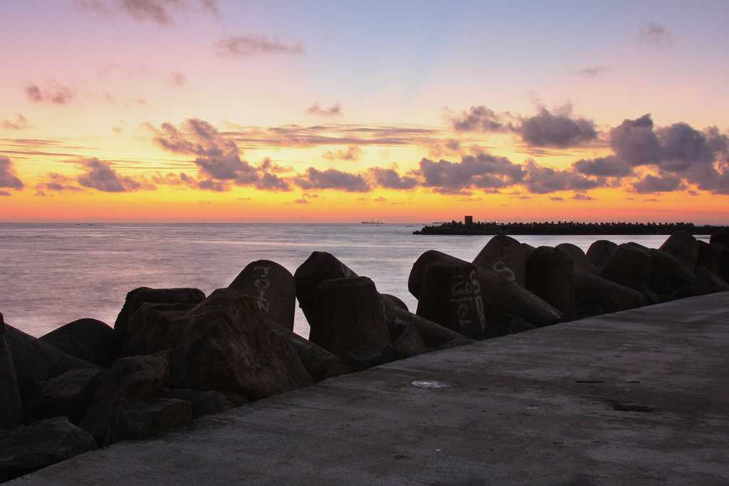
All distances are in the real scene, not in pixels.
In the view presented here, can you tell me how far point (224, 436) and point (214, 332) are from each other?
1.04 metres

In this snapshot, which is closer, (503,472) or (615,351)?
(503,472)

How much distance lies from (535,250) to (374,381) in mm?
6182

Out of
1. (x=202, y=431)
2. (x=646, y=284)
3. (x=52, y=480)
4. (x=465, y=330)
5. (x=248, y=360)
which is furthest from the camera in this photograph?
(x=646, y=284)

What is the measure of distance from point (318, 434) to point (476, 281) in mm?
4862

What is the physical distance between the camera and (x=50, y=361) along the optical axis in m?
5.04

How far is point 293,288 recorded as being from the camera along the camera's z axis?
7574mm

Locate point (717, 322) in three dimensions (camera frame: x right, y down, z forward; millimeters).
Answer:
(3428, 773, 7336)

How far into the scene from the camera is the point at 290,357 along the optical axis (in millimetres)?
4570

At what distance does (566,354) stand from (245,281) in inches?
129

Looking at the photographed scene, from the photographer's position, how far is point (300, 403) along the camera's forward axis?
3922mm

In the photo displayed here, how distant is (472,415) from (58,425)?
6.30ft

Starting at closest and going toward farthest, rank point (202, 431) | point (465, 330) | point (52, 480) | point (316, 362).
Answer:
point (52, 480) < point (202, 431) < point (316, 362) < point (465, 330)

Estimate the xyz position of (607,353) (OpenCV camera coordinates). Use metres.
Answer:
(1.78, 0.81, 5.54)

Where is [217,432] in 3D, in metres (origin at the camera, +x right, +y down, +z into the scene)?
(-0.66, 0.85, 3.39)

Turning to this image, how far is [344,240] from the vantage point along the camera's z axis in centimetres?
7369

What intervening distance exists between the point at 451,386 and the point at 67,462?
7.00ft

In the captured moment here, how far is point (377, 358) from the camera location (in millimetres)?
5359

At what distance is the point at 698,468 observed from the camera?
297 centimetres

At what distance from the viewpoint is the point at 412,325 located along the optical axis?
6715mm

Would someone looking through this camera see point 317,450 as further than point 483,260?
No

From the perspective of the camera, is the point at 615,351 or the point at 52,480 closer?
the point at 52,480

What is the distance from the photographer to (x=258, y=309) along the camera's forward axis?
15.4 feet
